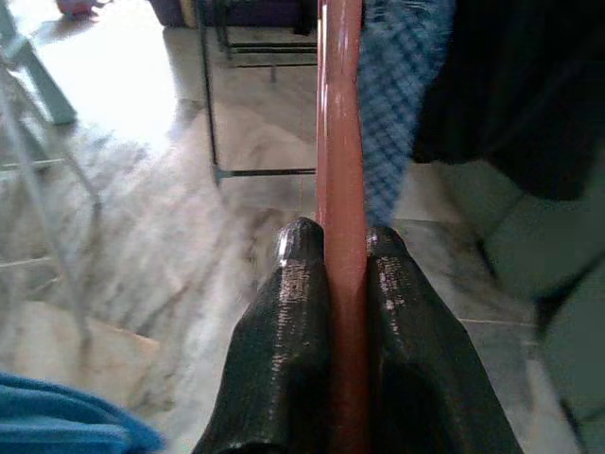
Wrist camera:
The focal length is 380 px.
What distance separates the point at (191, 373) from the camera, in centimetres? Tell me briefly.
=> 76.1 cm, roughly.
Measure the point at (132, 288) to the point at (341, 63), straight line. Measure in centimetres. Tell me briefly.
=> roughly 88.8 cm
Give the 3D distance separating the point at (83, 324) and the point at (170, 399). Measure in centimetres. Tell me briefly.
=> Straight line: 25.2 cm.
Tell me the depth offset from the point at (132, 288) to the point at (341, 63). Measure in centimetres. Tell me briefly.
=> About -77.2 cm.
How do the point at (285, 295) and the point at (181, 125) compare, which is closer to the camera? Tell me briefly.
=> Should be the point at (285, 295).
